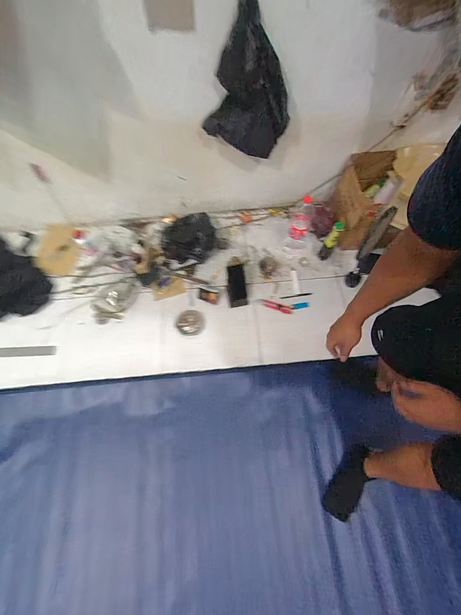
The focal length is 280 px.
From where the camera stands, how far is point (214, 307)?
125.0 cm

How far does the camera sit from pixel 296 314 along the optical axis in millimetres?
1254

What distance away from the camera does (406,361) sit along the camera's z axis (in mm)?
714

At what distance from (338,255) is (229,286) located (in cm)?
55.9

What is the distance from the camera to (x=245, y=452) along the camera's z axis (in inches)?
42.66

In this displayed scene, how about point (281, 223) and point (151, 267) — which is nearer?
point (151, 267)

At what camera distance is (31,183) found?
3.789 feet

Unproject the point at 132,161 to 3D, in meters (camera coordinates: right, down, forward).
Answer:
(-0.397, -0.591, 1.150)

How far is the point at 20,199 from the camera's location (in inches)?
48.03

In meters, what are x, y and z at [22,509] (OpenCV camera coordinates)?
(-0.739, 0.718, 1.010)

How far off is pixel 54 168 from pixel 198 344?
2.948 feet

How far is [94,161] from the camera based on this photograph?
1122 mm

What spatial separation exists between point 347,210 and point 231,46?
83.2 cm

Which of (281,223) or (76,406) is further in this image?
(281,223)

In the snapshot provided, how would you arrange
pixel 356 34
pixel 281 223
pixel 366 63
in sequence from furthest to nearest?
1. pixel 281 223
2. pixel 366 63
3. pixel 356 34

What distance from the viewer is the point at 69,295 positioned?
1266mm

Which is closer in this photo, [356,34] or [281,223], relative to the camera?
[356,34]

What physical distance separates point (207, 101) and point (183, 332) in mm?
847

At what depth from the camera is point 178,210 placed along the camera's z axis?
1437 millimetres

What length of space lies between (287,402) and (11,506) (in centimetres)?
106.3

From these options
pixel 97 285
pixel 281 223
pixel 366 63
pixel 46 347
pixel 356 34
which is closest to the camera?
pixel 356 34

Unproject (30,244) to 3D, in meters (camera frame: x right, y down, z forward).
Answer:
(-0.937, -0.296, 1.335)

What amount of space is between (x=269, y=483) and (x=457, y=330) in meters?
0.829
